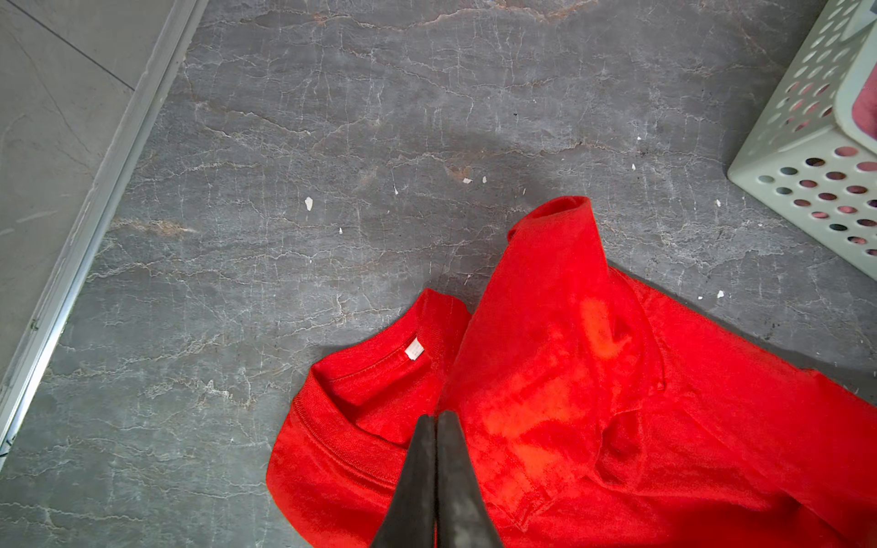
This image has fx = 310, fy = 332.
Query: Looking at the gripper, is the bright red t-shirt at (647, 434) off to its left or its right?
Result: right
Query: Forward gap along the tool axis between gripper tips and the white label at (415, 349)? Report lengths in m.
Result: about 0.11 m
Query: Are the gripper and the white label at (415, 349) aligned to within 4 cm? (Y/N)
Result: N
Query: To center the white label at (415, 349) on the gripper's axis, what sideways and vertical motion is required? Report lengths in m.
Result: 0.01 m left, then 0.07 m down
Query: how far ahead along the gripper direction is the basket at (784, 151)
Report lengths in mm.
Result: about 148 mm
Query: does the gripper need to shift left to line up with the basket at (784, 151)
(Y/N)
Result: N
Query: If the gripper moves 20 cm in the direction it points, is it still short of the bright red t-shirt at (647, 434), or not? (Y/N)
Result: N
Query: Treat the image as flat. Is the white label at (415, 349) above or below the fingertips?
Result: above
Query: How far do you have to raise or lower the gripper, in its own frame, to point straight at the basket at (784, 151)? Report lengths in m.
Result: 0.06 m up
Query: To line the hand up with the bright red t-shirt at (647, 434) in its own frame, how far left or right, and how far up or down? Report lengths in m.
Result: 0.15 m right, then 0.11 m down
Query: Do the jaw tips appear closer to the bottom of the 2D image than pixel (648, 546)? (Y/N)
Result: N
